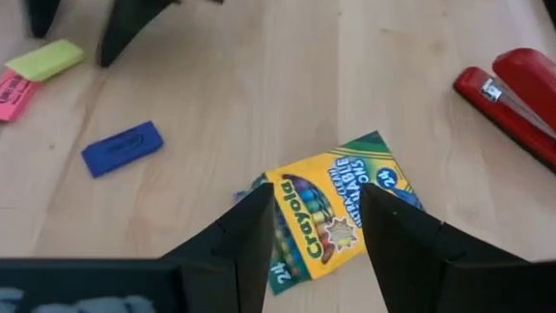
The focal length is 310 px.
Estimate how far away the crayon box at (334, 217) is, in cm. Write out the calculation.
Physical size ≈ 6.9 cm
Edge pixels: (310, 158), (351, 258)
Size in pixels = √((351 - 310)² + (258 - 158)²) = 108 px
Distance = focal length · physical size / size in pixels = 310 · 6.9 / 108 = 19.8 cm
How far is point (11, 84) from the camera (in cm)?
21.4
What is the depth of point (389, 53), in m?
0.32
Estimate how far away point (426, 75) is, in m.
0.32
